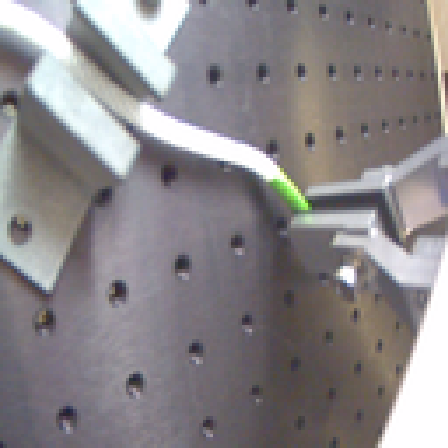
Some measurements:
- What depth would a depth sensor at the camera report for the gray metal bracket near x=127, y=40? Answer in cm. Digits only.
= 8.6
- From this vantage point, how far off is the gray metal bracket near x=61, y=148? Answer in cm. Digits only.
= 9.1
